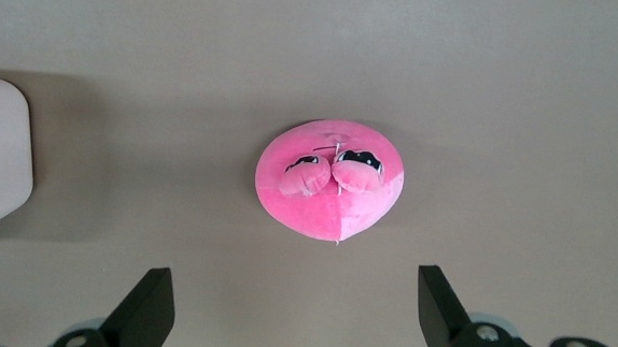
Operator: After going 440 mm forward, am I still short of the hot-pink plush toy? (yes/no)
Robot: no
Operator: The hot-pink plush toy - right of the hand or not? (yes/no)
Robot: yes
